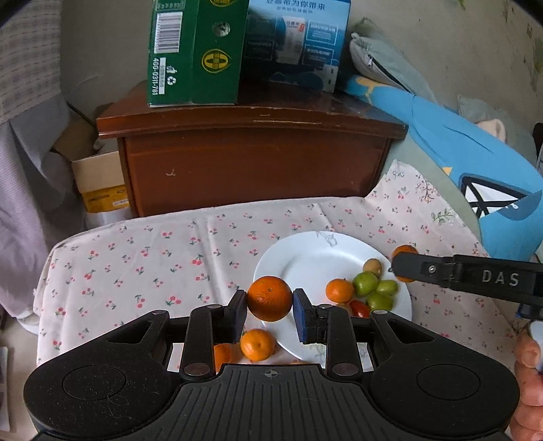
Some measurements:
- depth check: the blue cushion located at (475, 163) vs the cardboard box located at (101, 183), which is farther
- the cardboard box
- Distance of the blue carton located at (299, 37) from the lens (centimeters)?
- 41.8 cm
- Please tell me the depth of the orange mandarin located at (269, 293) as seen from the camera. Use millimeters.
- 145 mm
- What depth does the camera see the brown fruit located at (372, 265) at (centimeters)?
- 30.7 cm
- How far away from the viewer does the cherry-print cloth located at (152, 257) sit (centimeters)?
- 30.5 cm
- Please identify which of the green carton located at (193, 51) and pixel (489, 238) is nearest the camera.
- the green carton located at (193, 51)
